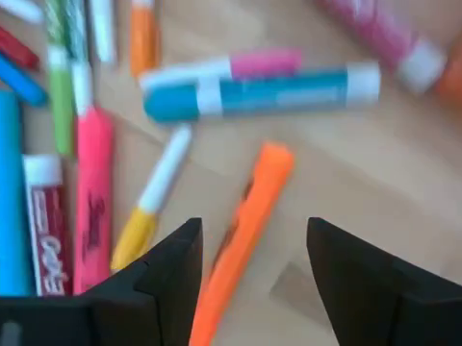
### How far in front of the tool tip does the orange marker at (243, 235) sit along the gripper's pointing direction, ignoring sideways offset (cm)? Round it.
5 cm

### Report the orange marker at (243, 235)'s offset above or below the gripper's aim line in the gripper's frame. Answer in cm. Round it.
Down: 3 cm

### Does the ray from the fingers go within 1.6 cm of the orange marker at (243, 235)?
No

